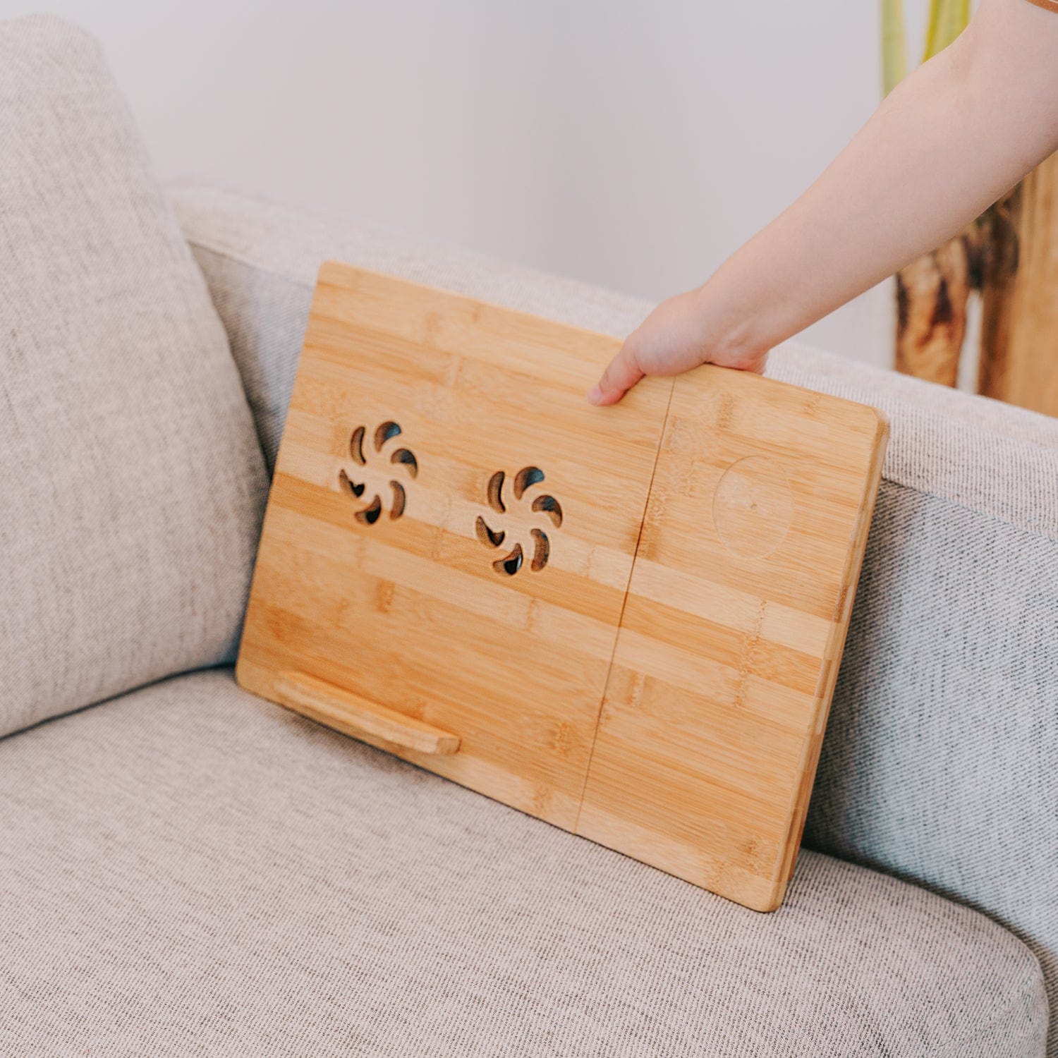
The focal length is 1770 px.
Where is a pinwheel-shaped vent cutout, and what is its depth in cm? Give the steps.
Position in the image: (525, 516)
Opposite edges: (518, 571), (523, 467)
Span in the image = √((523 - 518)² + (571 - 467)²) = 104 px
True span ≈ 7.6 cm
Distance from the camera = focal length · true span / span in the image = 1770 · 7.6 / 104 = 129.3 cm
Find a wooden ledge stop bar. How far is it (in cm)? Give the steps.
Position in the image: (360, 715)
Opposite edges: (275, 683), (455, 751)
Span in the image = √((455 - 275)² + (751 - 683)²) = 192 px
True span ≈ 14.2 cm
Distance from the camera = focal length · true span / span in the image = 1770 · 14.2 / 192 = 130.9 cm
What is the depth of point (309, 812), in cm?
122.4
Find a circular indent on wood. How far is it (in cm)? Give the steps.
Position in the image: (753, 507)
Opposite edges: (747, 558), (759, 456)
Span in the image = √((759 - 747)² + (558 - 456)²) = 103 px
True span ≈ 6.9 cm
Distance from the camera = focal length · true span / span in the image = 1770 · 6.9 / 103 = 118.6 cm
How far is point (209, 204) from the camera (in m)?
1.56
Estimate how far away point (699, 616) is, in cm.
120.4
